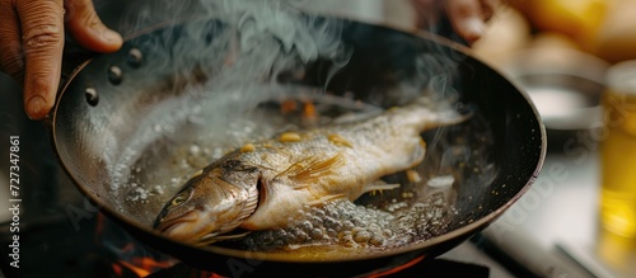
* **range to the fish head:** 0.636 metres
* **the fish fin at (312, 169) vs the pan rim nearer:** the pan rim
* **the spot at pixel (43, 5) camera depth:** 0.676 metres
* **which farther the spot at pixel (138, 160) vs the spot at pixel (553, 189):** the spot at pixel (553, 189)
